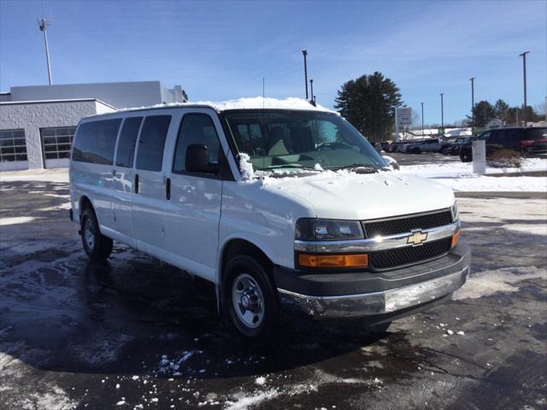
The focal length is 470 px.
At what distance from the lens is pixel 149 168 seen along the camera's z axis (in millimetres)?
5234

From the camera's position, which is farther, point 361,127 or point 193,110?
point 361,127

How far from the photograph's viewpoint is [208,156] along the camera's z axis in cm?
426

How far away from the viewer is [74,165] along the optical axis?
7660 millimetres

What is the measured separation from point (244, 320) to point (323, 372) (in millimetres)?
837

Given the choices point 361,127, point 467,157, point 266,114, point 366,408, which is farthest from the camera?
point 361,127

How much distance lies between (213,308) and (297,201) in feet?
7.11

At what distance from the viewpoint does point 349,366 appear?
3.75m

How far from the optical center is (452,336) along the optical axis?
4.32 m

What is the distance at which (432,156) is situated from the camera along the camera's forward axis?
43969 millimetres

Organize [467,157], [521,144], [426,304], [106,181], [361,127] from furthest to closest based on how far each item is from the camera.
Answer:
[361,127] > [467,157] > [521,144] > [106,181] > [426,304]

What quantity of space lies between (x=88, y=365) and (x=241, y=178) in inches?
77.5

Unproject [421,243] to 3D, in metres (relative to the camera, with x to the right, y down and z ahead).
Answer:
(1.18, 0.30, 3.78)

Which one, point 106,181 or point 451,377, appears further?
point 106,181

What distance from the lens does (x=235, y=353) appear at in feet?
13.2

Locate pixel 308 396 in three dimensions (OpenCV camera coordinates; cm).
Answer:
(25, 135, 332)

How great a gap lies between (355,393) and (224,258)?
1620mm

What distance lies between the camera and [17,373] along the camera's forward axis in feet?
12.3

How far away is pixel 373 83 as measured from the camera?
74.8m

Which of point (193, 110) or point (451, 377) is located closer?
point (451, 377)

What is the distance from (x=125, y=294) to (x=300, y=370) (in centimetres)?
281

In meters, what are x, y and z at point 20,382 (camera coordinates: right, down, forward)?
(-1.94, 1.35, 3.62)

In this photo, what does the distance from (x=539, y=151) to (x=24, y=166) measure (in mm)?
33528
